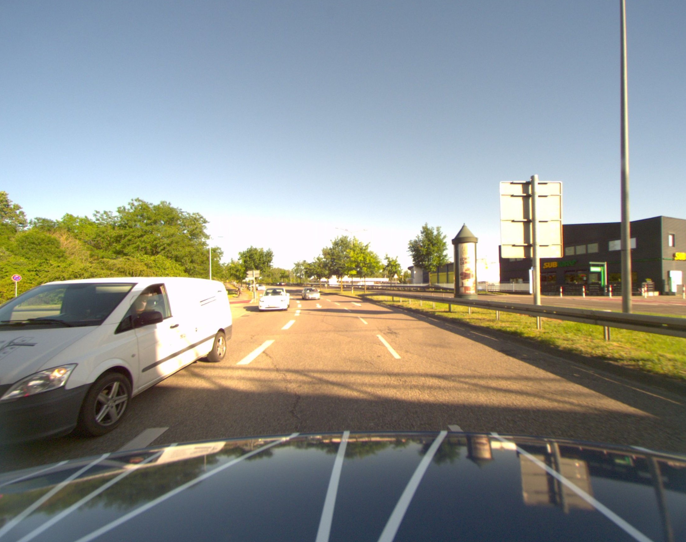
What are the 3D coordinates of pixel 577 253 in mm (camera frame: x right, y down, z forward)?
(27254, -2018, 33179)

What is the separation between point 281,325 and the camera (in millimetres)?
13355

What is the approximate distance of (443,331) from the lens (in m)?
9.93

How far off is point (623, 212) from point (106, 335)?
455 inches

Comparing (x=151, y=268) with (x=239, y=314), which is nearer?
(x=239, y=314)

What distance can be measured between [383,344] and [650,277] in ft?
110

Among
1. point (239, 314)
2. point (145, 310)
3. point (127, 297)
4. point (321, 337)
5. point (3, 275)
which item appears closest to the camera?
point (127, 297)

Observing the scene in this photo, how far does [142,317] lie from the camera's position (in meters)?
4.51

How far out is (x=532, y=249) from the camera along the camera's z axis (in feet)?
36.7

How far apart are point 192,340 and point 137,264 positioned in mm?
36264

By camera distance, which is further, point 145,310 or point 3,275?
point 3,275

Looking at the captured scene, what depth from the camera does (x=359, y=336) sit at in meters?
9.45

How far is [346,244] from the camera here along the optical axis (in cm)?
4805

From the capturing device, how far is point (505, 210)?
11349mm

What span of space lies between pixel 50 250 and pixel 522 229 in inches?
1855

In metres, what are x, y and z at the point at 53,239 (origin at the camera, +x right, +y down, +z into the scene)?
(-34.51, -3.70, 35.13)

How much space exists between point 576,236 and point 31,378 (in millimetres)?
43272

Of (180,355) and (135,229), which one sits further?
(135,229)

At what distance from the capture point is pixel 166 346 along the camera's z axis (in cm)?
447

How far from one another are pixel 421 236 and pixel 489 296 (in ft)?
60.4

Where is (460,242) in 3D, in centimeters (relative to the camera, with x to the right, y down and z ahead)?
(791, -185, 1940)

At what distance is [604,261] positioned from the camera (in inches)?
1203

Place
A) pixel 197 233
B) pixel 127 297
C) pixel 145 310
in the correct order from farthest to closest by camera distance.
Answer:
1. pixel 197 233
2. pixel 145 310
3. pixel 127 297
